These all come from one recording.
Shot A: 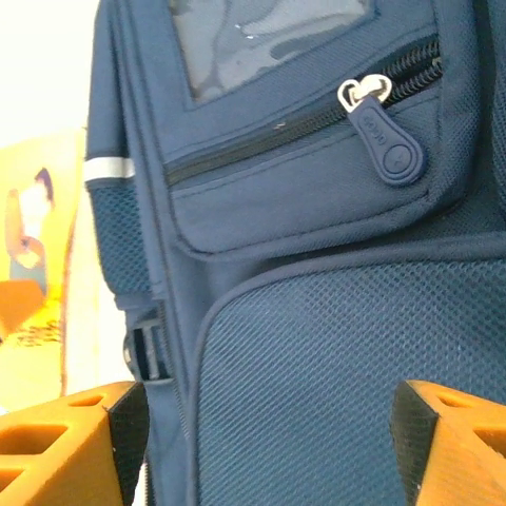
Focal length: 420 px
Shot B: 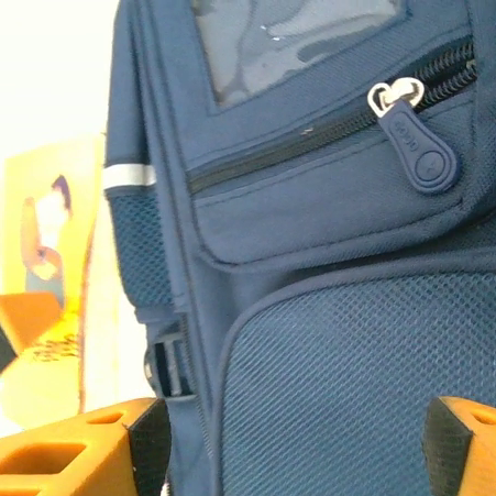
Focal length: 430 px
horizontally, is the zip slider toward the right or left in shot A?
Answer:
Right.
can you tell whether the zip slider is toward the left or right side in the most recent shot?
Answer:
Right.
